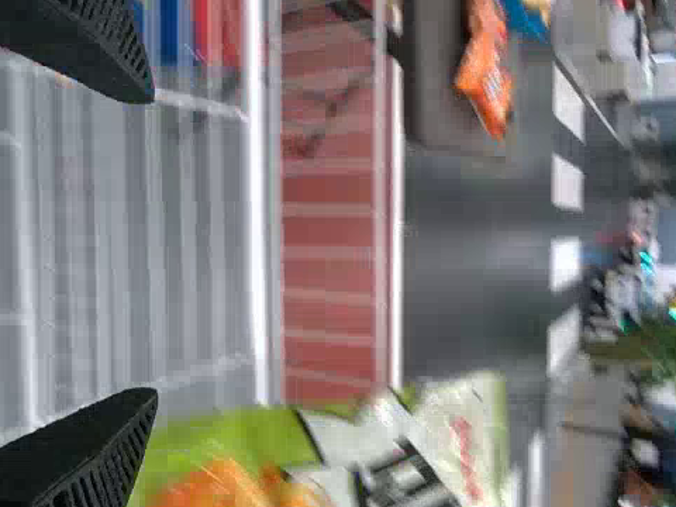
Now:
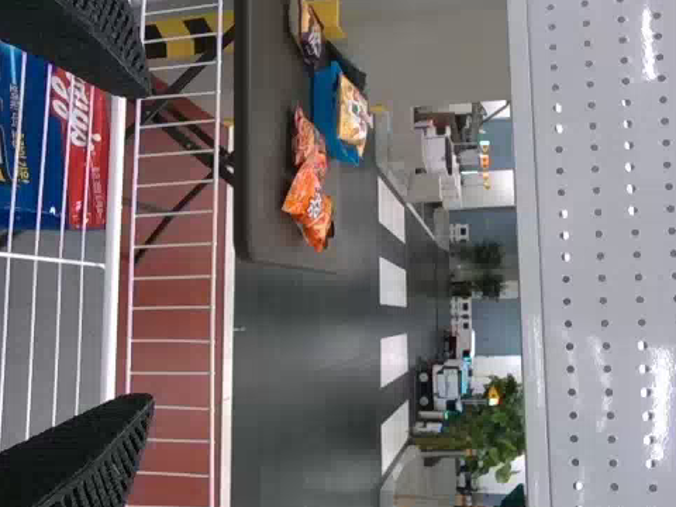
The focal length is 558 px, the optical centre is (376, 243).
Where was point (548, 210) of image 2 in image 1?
out of view
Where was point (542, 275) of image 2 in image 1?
out of view
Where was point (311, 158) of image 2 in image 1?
[489, 25]
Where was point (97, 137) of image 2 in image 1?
out of view
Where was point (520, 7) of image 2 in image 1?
out of view
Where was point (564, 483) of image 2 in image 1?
out of view
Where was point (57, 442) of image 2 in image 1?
on the gripper
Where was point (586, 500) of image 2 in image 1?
out of view
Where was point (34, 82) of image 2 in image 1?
out of view
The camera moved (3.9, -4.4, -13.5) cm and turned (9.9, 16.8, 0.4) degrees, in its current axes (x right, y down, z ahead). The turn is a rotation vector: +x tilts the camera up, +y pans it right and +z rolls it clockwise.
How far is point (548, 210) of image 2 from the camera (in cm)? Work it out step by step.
Match in image 1: out of view, so can't triangulate
Depth by eye ≈ 40.1 cm
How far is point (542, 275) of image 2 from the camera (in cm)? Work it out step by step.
Match in image 1: out of view, so can't triangulate
Depth by eye ≈ 39.6 cm
